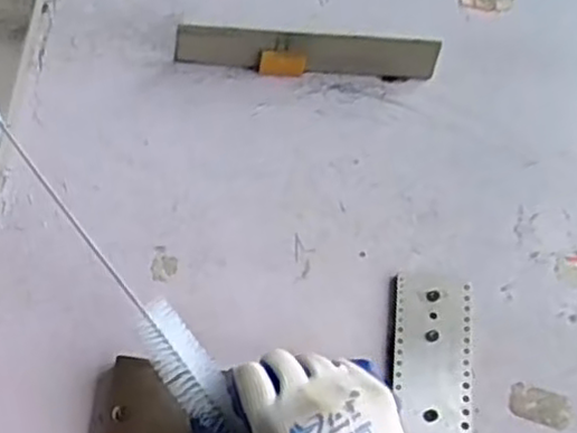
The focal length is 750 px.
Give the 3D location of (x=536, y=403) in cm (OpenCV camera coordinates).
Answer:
(15.6, 12.1, 50.7)

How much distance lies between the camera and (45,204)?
1.772 ft

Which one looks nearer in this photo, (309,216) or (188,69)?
(309,216)

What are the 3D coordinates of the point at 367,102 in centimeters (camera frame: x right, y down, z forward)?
(5.7, -8.6, 62.6)

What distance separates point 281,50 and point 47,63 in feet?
0.615

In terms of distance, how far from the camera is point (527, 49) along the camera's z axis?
2.230ft

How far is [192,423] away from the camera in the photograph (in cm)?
43.5

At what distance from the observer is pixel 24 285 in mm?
507

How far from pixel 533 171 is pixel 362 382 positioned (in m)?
0.253

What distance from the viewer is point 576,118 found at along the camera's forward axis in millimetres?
625

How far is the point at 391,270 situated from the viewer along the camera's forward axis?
0.544 meters

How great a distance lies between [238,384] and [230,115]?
0.254 meters

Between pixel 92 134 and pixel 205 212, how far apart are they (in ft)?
0.365

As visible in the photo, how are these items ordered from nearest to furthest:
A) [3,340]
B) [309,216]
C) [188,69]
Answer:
1. [3,340]
2. [309,216]
3. [188,69]

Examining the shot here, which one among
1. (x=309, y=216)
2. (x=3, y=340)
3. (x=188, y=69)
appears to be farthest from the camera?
(x=188, y=69)

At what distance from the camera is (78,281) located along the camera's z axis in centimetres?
51.2

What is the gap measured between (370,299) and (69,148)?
25.2 cm

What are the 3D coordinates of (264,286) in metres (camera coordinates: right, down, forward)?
(-0.018, 0.049, 0.527)

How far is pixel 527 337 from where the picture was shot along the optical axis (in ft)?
1.744

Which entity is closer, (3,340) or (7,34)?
(3,340)

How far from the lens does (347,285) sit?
1.758ft

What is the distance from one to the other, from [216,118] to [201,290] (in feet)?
0.491
